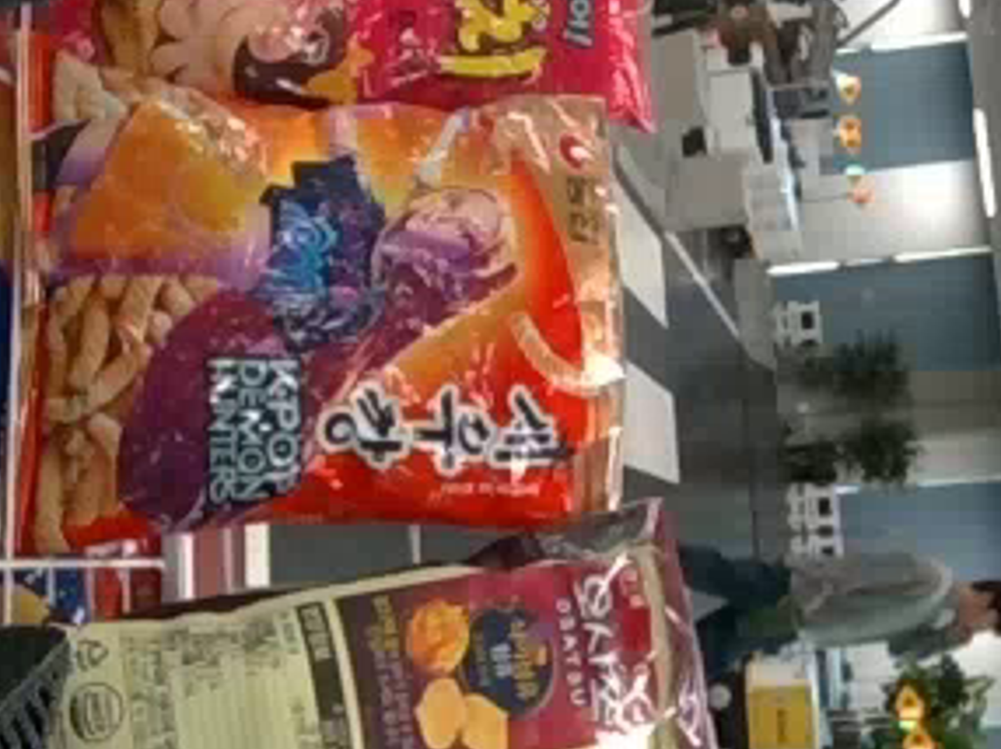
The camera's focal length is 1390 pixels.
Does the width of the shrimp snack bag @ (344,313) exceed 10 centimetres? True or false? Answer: true
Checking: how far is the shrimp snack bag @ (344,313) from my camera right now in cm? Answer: 45.6 centimetres
